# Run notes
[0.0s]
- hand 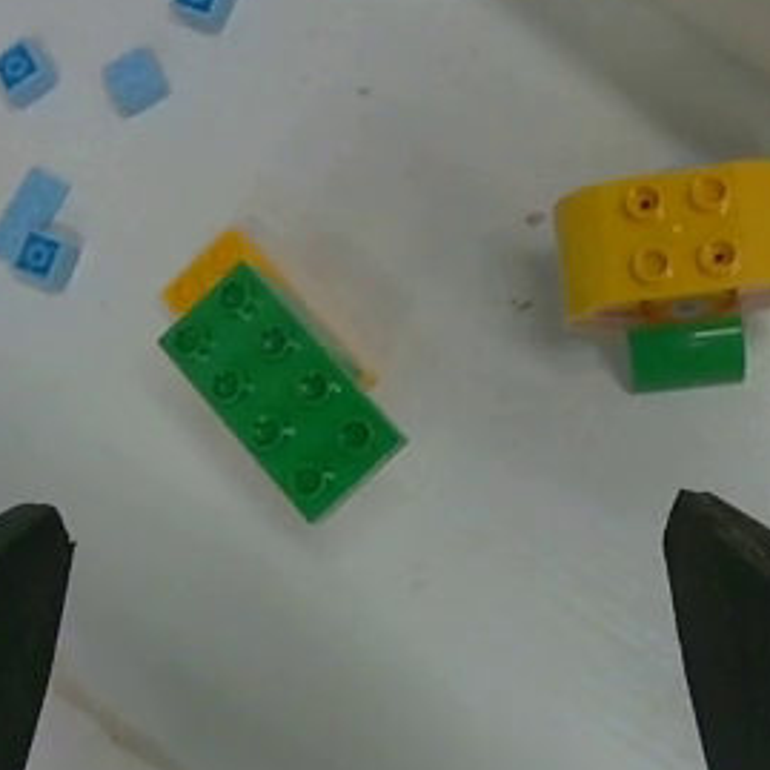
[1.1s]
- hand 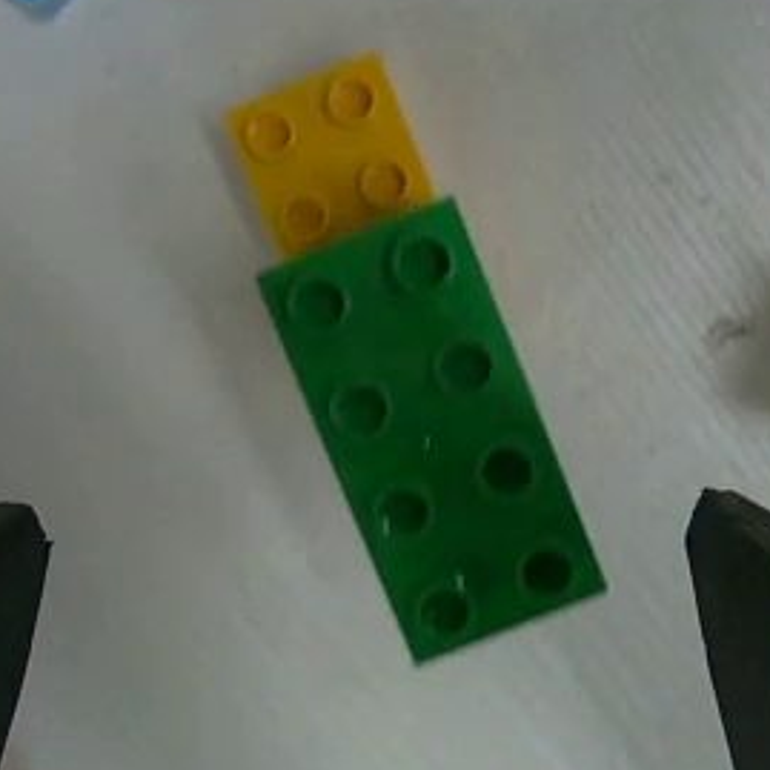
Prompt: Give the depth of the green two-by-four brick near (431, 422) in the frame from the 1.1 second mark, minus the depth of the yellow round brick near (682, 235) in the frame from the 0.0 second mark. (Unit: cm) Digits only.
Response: -11.6

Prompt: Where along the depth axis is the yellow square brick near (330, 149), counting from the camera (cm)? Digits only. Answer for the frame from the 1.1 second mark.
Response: 20.6

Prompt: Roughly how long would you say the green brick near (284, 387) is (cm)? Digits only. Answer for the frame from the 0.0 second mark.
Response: 6.3

